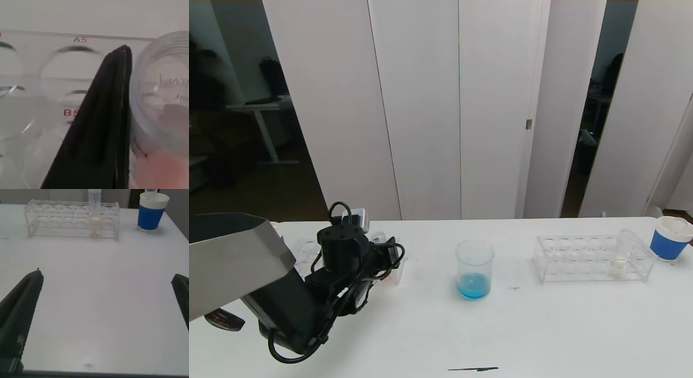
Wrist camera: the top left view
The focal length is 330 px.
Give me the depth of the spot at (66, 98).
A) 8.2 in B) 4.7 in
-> A
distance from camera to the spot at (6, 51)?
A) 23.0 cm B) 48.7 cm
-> A
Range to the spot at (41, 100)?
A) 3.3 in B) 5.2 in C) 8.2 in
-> C
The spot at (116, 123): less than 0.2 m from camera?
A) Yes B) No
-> A
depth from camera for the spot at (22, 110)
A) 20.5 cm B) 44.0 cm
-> A
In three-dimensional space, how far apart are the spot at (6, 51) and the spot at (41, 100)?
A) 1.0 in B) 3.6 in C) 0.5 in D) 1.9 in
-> D
